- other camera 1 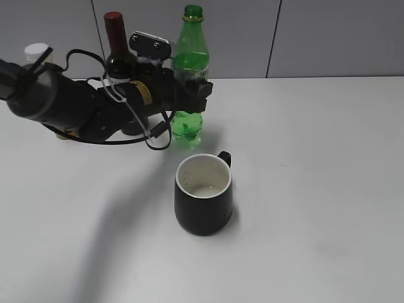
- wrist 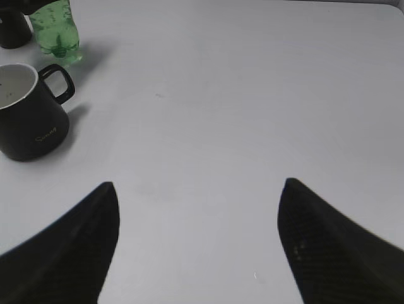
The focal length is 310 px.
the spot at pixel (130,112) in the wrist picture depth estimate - 44.2 cm
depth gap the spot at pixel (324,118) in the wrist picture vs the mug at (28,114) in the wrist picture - 8.1 cm
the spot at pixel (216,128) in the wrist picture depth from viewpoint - 41.9 cm
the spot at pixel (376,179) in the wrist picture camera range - 36.4 cm
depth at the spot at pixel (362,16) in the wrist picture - 57.6 cm
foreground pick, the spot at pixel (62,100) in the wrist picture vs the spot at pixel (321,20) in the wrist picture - The spot at pixel (62,100) in the wrist picture
